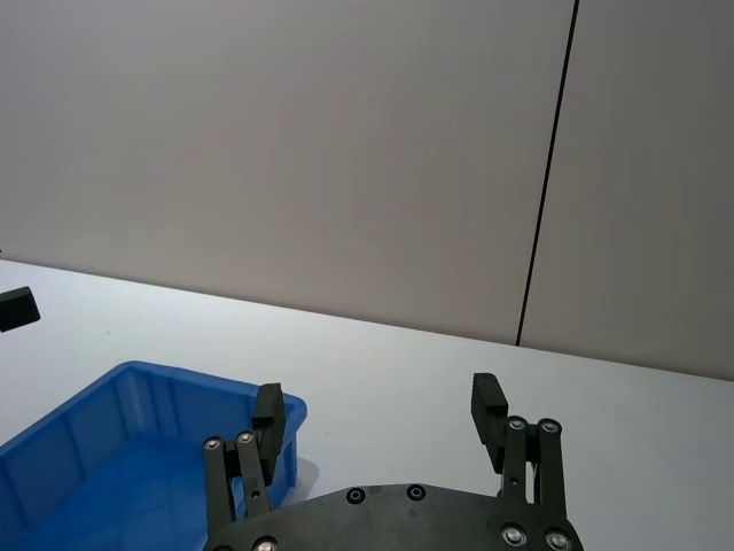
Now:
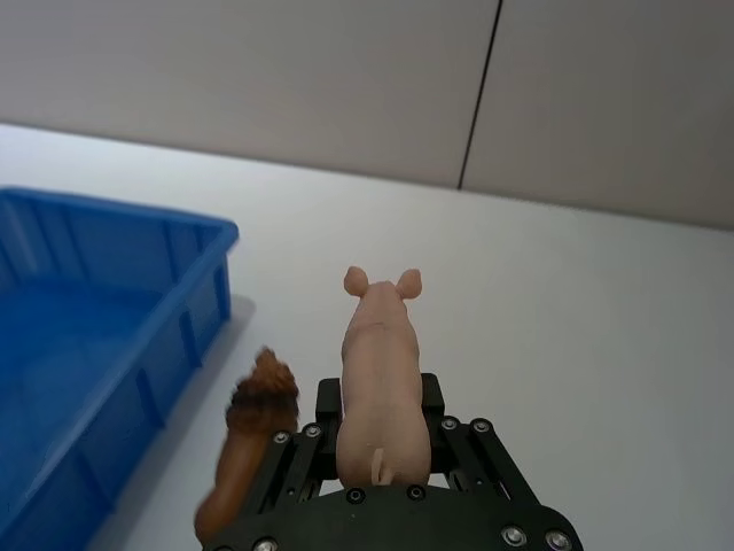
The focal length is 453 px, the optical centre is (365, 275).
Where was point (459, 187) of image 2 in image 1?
[517, 343]
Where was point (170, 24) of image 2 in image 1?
[265, 210]
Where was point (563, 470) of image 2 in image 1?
out of view
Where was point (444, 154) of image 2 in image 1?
[500, 312]
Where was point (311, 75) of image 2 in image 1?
[378, 246]
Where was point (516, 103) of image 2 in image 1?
[566, 269]
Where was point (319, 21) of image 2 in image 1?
[385, 205]
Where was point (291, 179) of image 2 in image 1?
[359, 335]
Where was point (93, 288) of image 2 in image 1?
[184, 446]
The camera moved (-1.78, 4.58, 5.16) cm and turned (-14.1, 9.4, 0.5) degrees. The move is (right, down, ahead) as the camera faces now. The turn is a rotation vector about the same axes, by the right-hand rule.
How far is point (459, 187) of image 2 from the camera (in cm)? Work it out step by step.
In image 1: (517, 343)
Lens distortion: small
Corrected for the turn = (517, 343) rotated by (14.1, -9.4, -0.5) degrees = (437, 229)
Disparity in y = 229 − 187 = 42 px
Pixels from centre = 229 − 275 = -46 px
Depth = (focal length × move down − pixels from centre × move ahead) / disparity = (453 × 4.58 − (-46) × 5.16) / 42 = (2074.74 − (-237.36)) / 42 = 2312.1 / 42 = 55.0 cm
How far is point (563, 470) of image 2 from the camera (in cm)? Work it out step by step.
In image 1: out of view, so can't triangulate
Depth by eye ≈ 25.6 cm
